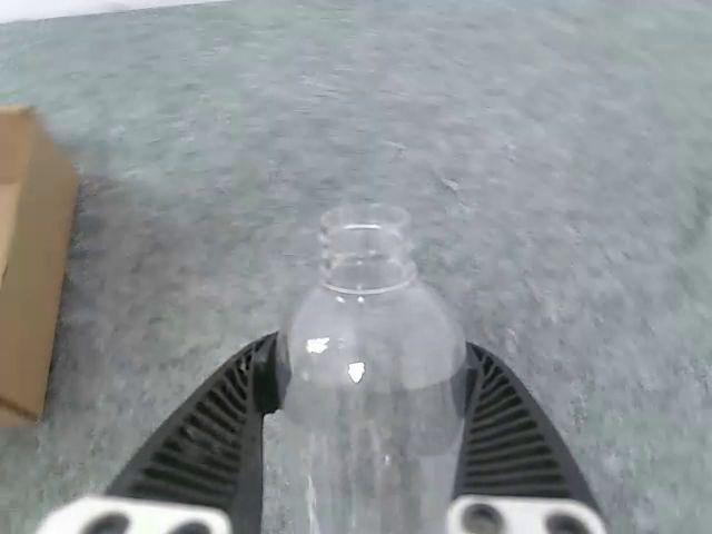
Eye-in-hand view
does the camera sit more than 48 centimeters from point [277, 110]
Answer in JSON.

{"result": false}

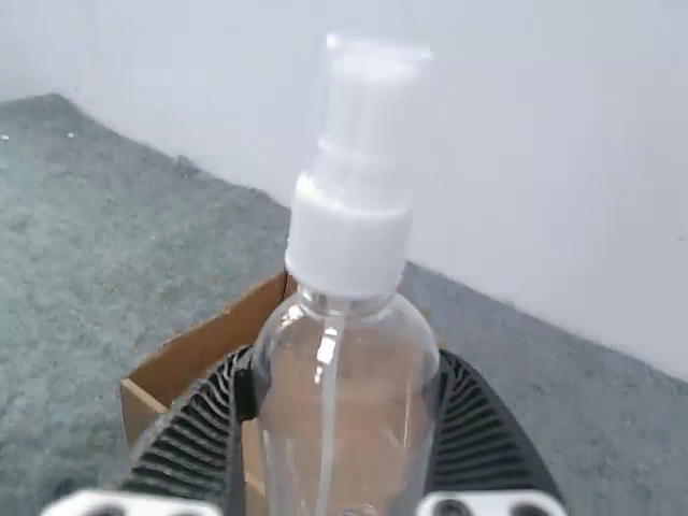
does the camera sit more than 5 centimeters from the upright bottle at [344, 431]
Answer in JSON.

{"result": true}

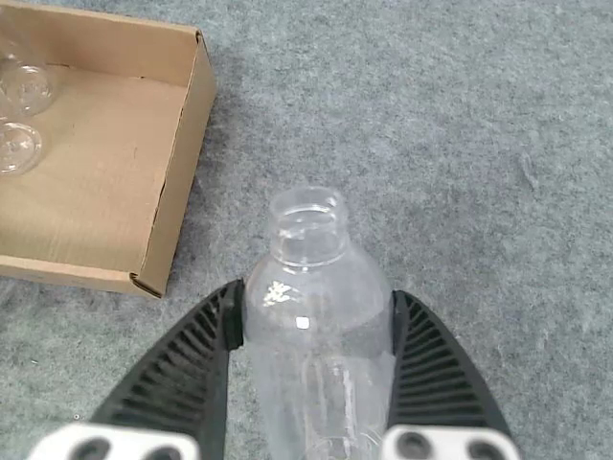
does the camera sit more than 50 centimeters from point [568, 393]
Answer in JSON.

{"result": false}

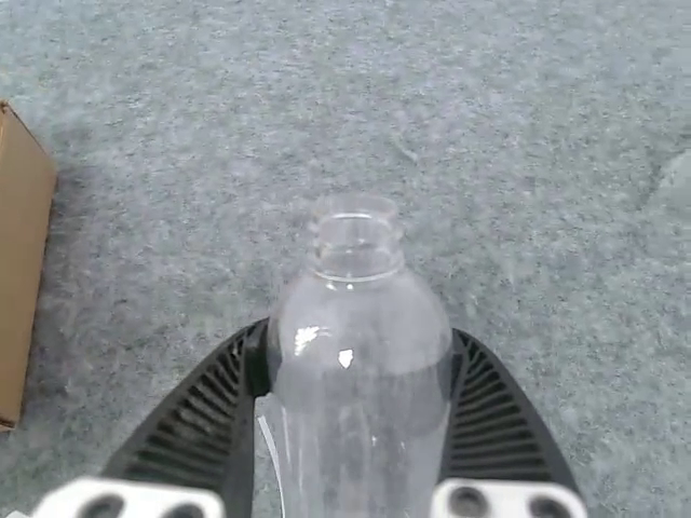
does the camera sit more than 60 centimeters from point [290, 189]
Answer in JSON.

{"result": false}

